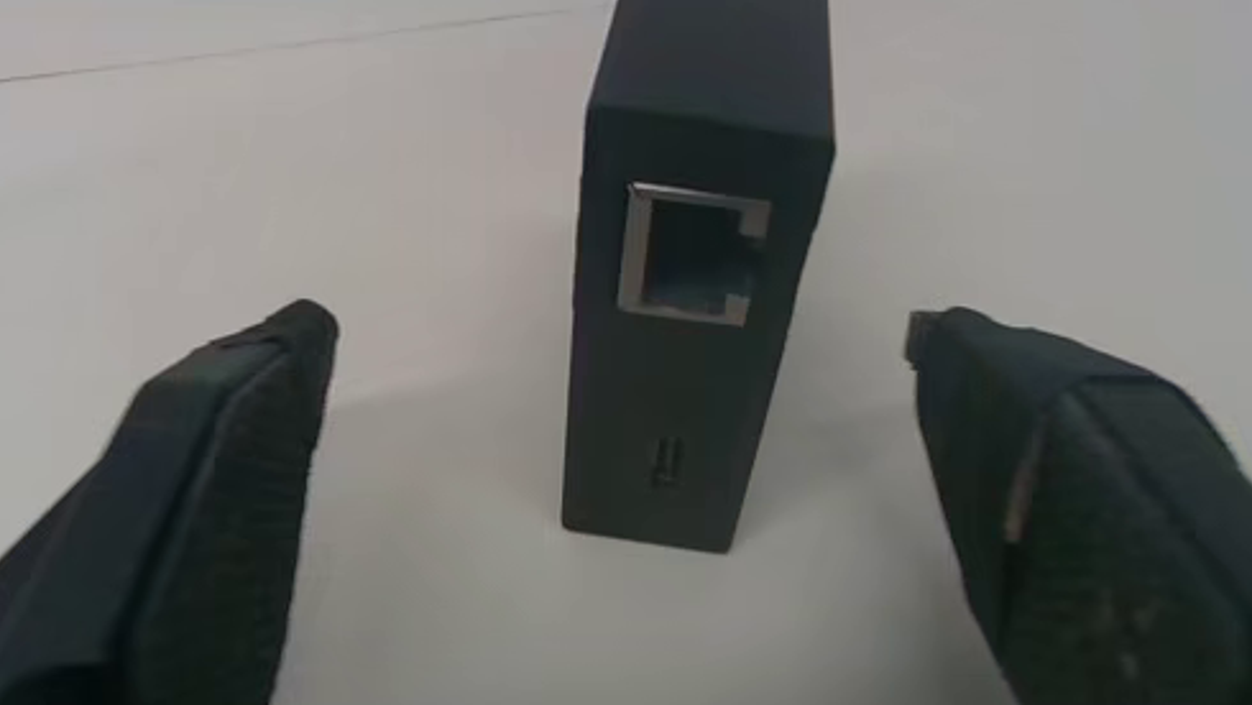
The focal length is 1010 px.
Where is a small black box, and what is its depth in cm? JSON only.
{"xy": [709, 149], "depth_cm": 8.4}
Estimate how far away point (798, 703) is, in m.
0.10
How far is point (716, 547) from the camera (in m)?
0.11
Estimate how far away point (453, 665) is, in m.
0.10
